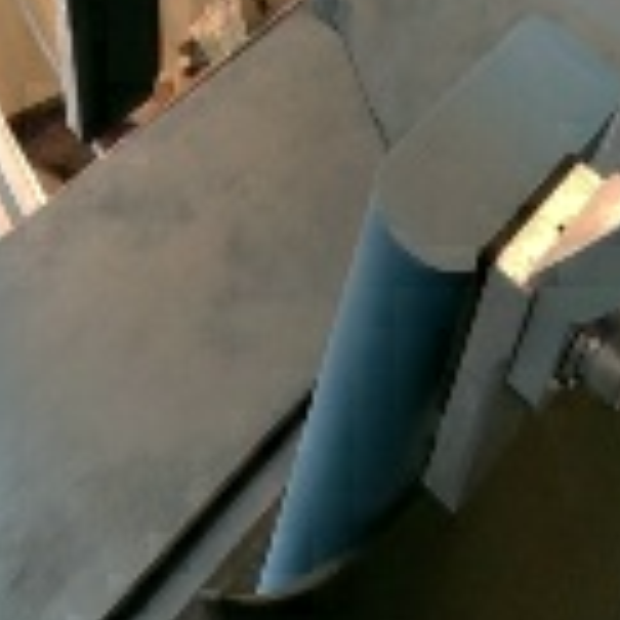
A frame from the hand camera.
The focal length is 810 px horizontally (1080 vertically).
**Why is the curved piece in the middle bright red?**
It's blue, not red.

**Q: distance between the spot at pixel 99,345 and the bar near 381,397?**
33.2 cm.

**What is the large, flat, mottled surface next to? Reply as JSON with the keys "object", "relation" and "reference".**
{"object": "large flat mottled surface", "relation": "next to", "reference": "curved piece"}

**How much distance separates the camera from the spot at pixel 279,381?**
43.6 cm.

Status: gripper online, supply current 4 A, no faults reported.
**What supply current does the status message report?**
The status message reports a supply current of 4 A.

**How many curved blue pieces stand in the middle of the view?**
Just one.

